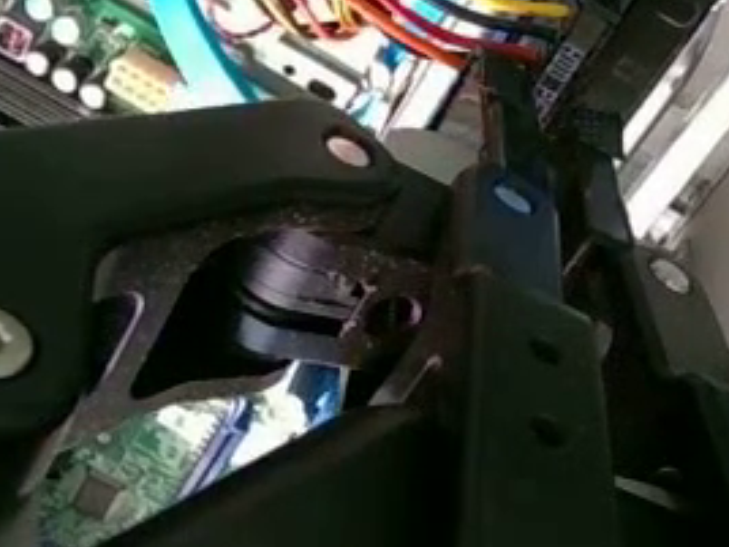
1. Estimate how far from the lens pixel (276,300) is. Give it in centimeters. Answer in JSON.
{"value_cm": 11.3}
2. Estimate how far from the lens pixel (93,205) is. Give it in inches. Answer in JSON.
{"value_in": 3.5}
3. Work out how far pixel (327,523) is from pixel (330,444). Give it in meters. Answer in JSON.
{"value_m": 0.008}
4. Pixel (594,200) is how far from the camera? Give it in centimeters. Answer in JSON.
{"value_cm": 13.7}
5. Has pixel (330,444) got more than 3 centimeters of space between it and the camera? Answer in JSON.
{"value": true}
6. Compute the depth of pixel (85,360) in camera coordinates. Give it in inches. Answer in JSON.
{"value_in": 3.0}
